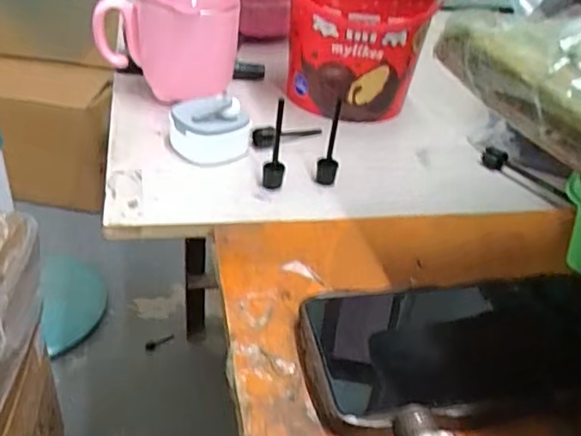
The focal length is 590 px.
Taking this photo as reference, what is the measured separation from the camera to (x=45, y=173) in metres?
1.559

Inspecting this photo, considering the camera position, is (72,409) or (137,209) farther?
(72,409)

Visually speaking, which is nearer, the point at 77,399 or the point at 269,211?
the point at 269,211

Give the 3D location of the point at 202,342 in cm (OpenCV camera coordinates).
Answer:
(-18.2, 25.8, 122.1)

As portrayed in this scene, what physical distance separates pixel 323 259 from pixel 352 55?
0.642ft

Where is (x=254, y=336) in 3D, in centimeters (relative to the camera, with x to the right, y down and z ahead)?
(-1.8, 5.8, 28.8)

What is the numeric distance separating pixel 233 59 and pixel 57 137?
3.629ft

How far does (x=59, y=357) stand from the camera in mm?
1143

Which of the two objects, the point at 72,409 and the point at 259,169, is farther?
the point at 72,409

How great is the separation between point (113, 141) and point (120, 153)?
0.072ft

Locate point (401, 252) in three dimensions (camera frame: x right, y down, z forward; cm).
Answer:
(6.6, 2.1, 35.0)

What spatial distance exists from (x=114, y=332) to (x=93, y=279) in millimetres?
164

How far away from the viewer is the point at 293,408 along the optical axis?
255mm

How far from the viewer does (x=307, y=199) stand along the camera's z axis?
40.0 cm

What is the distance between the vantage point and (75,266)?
4.417 feet

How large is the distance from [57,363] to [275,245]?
94.0cm

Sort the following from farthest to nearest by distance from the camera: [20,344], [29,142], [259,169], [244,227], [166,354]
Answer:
[29,142]
[166,354]
[20,344]
[259,169]
[244,227]

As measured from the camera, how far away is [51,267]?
1337mm

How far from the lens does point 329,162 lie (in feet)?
1.341

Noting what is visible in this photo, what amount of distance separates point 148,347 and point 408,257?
0.950 m

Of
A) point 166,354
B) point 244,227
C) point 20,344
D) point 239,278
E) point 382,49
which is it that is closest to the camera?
point 239,278

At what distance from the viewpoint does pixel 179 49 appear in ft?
1.614

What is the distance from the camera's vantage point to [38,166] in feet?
5.066
